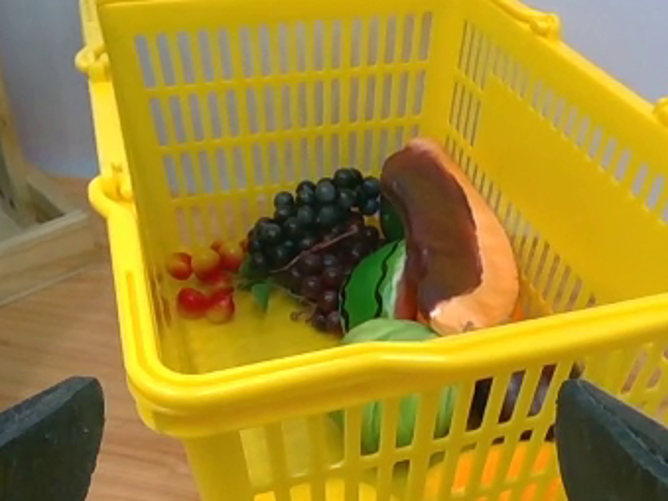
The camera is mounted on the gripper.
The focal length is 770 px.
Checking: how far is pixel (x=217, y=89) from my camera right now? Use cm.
I'd estimate 64.2 cm.
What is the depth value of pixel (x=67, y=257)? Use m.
Maybe 0.694 m.
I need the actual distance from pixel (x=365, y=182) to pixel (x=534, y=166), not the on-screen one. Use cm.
approx 17.5 cm
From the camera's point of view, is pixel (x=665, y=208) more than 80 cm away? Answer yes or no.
No.
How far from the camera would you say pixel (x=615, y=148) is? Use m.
I'd say 0.478 m.
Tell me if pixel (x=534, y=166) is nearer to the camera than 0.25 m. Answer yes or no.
No.
